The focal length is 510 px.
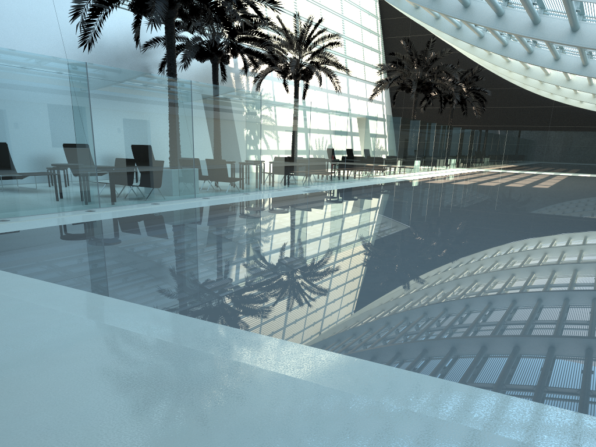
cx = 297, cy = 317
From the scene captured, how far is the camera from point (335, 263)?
6.26 meters

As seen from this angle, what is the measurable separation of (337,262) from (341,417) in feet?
12.7

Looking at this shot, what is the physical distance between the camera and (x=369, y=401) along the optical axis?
2822 millimetres

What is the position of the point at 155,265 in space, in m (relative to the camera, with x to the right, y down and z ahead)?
(-1.66, -0.61, 5.90)

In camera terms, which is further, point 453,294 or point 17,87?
point 17,87

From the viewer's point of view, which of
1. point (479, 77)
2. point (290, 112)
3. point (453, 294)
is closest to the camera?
point (453, 294)

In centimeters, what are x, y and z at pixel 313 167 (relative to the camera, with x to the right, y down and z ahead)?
(52, -510, 1724)

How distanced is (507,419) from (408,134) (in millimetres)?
24198

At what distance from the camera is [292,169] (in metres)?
16.1

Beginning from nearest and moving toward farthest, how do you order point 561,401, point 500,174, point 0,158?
1. point 561,401
2. point 0,158
3. point 500,174

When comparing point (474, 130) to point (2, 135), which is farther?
point (474, 130)

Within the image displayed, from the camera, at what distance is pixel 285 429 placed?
99.0 inches

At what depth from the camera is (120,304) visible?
4452 millimetres

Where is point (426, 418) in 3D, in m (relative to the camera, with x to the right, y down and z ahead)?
(0.68, 0.53, 2.66)

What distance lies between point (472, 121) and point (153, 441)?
40.1 m

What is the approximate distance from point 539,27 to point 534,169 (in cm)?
2400

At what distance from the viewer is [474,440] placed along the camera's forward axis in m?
2.48

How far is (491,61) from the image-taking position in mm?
24381

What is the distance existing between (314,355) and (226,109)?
11065mm

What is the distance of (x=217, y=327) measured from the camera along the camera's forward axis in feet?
13.0

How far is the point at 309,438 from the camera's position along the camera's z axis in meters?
2.45

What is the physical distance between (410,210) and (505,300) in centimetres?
727

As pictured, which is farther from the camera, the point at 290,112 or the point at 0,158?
the point at 290,112
